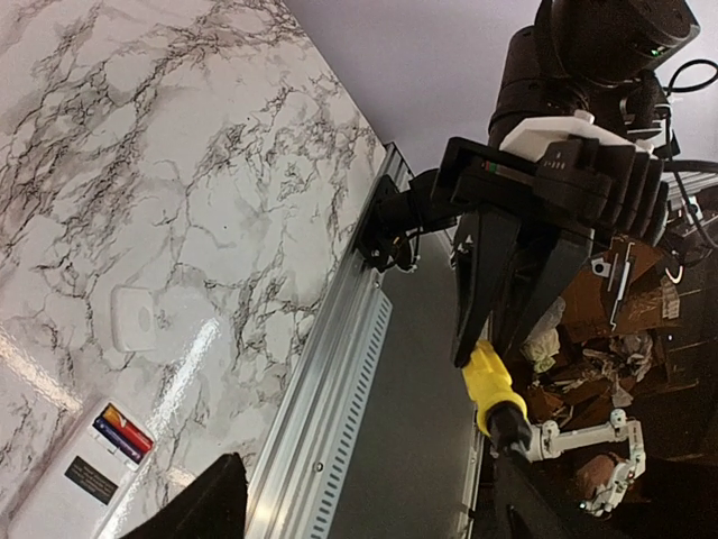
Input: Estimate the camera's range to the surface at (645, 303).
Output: 92.5 inches.
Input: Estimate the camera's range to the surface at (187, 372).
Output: 11.3 inches.
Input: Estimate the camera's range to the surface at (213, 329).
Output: 12.5 inches.
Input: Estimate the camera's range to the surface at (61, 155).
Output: 8.8 inches.
